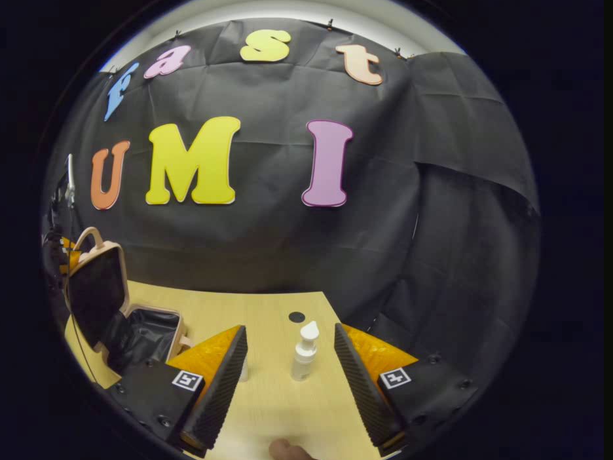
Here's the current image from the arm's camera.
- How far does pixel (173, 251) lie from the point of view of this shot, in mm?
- Roughly 661 mm.
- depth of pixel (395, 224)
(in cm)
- It's roughly 84.1 cm from the lens.
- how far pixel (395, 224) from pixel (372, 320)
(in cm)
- I get 58.0 cm.
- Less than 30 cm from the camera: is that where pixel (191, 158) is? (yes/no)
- No.
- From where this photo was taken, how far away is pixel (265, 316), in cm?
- Depth: 65.1 cm.
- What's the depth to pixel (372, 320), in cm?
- Close to 99.8 cm.
